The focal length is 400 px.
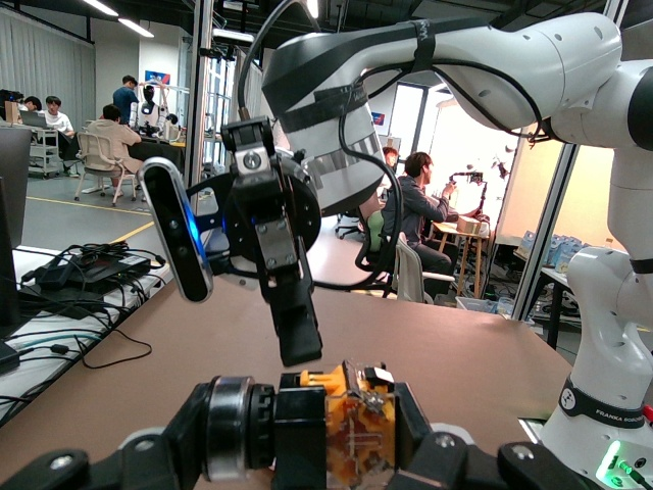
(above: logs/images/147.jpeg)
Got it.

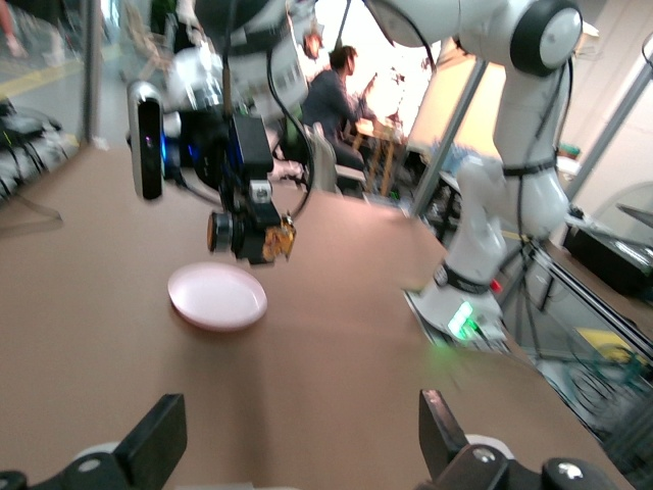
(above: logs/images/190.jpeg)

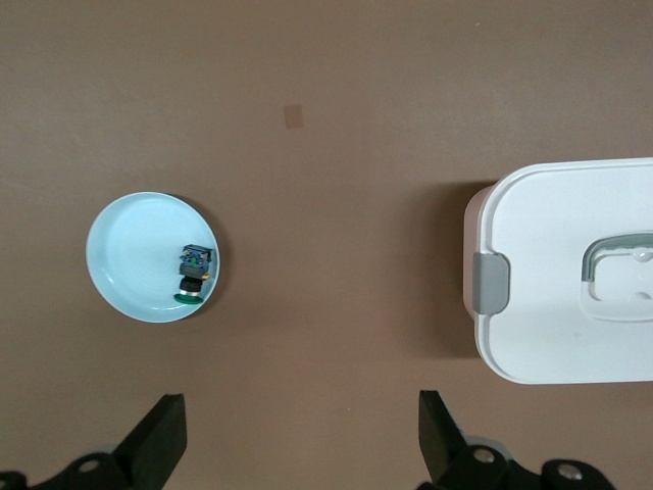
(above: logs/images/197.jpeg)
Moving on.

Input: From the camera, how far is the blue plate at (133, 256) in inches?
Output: 22.0
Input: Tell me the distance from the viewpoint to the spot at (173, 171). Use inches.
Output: 21.3
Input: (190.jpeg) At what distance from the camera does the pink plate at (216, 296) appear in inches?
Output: 31.4
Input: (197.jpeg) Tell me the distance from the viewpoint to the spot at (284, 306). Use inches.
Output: 22.5
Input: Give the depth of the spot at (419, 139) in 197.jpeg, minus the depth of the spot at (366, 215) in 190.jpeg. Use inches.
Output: -37.4
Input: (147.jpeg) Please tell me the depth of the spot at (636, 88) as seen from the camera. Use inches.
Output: 17.2
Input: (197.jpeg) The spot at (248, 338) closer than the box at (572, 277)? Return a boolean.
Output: False
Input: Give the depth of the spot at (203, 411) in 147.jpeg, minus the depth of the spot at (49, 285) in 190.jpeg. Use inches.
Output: -21.8
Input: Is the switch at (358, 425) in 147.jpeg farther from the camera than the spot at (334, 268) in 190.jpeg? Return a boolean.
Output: False
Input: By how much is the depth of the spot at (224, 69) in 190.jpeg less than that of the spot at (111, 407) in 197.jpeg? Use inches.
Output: 7.1
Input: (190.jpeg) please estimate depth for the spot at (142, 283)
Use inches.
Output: 30.4
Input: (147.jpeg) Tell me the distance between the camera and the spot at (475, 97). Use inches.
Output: 17.3
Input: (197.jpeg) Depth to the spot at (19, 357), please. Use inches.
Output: 23.3
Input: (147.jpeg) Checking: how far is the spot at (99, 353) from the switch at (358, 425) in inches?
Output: 35.0
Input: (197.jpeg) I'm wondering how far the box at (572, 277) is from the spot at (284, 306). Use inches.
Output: 14.2
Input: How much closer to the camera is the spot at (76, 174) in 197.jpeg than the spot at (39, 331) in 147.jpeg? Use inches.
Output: 13.3
